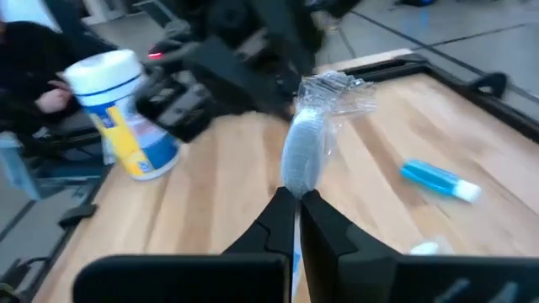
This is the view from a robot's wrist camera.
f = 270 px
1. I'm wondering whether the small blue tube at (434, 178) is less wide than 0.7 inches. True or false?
false
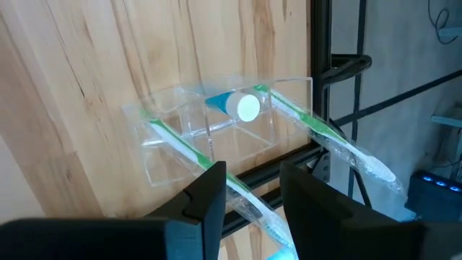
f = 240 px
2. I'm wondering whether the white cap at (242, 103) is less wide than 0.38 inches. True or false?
false
